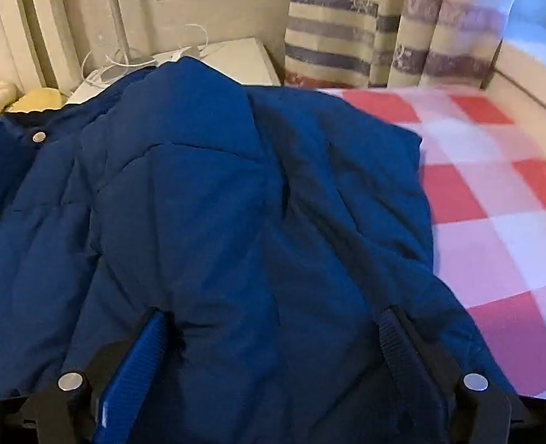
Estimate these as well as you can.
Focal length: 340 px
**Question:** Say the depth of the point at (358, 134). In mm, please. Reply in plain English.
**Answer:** Judging by eye, the point at (358, 134) is 190 mm from the camera.

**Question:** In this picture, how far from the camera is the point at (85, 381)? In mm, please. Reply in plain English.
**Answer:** Along the camera's viewing axis, the point at (85, 381) is 70 mm out.

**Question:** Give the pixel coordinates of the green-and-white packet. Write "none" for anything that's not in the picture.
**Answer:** none

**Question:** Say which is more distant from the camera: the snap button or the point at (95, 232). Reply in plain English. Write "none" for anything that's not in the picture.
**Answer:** Between the snap button and the point at (95, 232), the greater distance from the camera belongs to the snap button.

